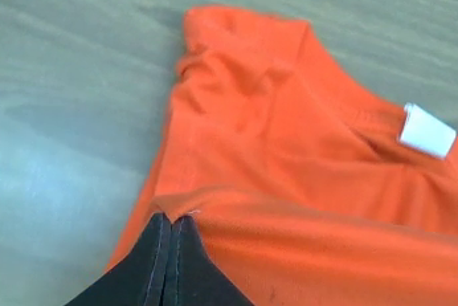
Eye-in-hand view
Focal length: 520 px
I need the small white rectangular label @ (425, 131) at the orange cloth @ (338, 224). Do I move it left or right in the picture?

left

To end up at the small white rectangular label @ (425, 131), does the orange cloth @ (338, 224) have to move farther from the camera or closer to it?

farther

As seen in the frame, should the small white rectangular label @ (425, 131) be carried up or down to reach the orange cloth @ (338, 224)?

down

